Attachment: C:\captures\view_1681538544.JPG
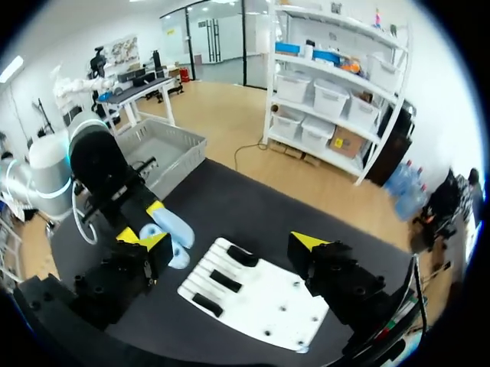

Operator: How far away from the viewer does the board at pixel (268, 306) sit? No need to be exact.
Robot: approx. 0.24 m
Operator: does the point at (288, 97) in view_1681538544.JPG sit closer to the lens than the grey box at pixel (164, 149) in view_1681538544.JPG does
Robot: no
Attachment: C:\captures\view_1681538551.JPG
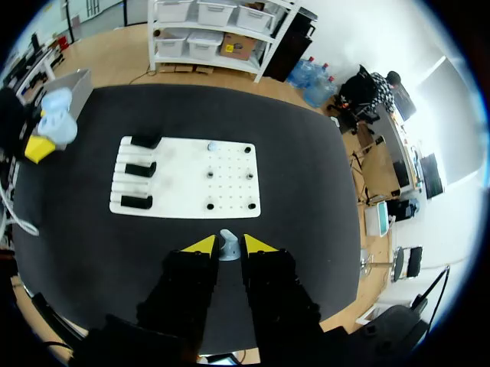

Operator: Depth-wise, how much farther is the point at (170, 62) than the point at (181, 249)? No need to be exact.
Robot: approx. 0.97 m
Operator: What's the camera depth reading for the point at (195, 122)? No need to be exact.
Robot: approx. 0.35 m
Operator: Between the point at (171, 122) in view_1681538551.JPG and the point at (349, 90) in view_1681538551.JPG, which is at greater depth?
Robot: the point at (349, 90) in view_1681538551.JPG
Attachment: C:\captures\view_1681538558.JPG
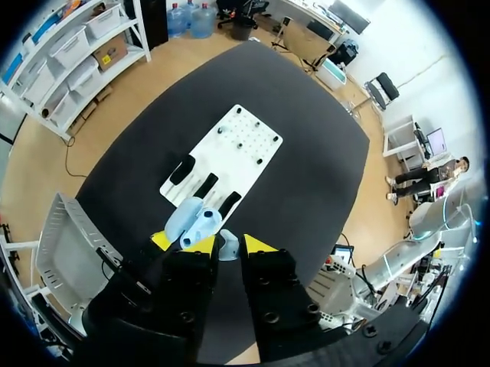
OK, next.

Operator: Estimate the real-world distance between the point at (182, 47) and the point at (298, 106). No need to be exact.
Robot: approx. 1.66 m
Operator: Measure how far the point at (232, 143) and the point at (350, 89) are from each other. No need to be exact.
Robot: approx. 2.61 m
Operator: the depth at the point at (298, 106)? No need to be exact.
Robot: approx. 0.45 m
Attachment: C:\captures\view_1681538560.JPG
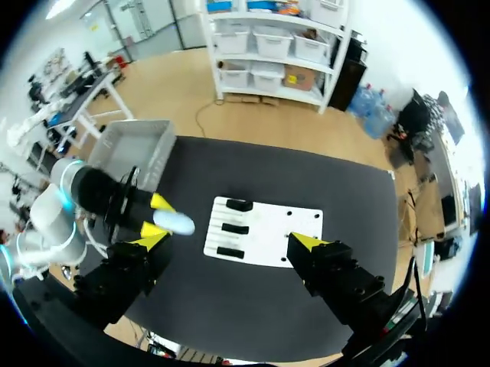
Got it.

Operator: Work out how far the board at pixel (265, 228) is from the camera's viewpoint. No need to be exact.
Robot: approx. 0.39 m
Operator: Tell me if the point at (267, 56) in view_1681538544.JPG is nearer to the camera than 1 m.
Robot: no
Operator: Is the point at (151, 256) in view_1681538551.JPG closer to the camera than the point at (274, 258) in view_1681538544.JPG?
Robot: yes
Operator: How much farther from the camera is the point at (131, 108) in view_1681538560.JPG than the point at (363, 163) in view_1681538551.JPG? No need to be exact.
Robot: 0.66 m
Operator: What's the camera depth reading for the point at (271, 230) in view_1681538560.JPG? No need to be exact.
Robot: approx. 0.38 m
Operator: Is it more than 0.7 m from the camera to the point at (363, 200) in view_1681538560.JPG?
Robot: no
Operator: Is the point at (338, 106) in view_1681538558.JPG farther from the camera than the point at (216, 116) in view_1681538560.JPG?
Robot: no
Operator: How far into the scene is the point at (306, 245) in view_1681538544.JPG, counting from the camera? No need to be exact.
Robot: approx. 0.08 m
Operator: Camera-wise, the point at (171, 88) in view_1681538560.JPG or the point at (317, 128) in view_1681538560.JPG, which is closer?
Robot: the point at (317, 128) in view_1681538560.JPG
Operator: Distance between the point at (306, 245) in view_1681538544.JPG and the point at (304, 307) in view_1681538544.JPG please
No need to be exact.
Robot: approx. 0.28 m
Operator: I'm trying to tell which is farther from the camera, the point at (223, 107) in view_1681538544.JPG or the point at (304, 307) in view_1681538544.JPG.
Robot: the point at (223, 107) in view_1681538544.JPG
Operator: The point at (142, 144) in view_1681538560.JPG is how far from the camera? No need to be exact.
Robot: approx. 0.54 m
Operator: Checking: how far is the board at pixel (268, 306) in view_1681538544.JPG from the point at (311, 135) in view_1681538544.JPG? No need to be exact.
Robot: approx. 1.45 m
